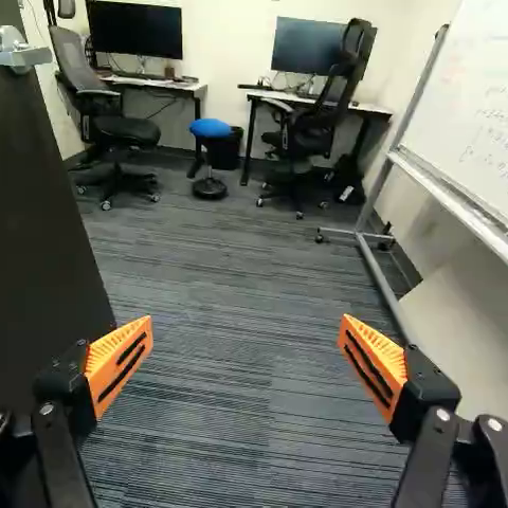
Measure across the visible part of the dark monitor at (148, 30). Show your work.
Physical size ≈ 79.5 cm
Edges: (90, 25), (181, 34)
Size in pixels = √((181 - 90)² + (34 - 25)²) = 91 px
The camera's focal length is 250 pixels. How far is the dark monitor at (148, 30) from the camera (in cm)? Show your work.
Depth = focal length · physical size / size in pixels = 250 · 79.5 / 91 = 218.4 cm
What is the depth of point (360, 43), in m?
1.492
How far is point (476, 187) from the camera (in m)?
0.888
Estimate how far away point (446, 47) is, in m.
1.135
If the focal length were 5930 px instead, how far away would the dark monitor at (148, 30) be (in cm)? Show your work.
Depth = focal length · physical size / size in pixels = 5930 · 79.5 / 91 = 5180.6 cm
